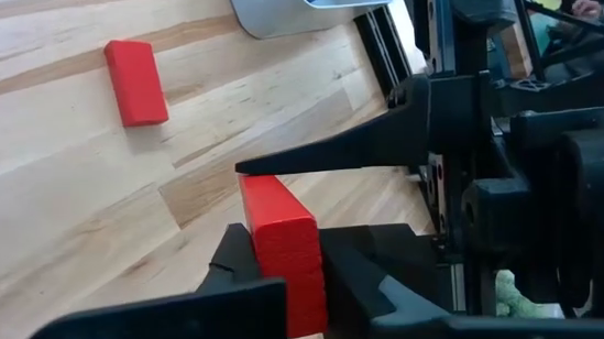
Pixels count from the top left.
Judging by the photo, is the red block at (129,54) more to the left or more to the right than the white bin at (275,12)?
Left
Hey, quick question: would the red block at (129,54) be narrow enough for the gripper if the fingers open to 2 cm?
No
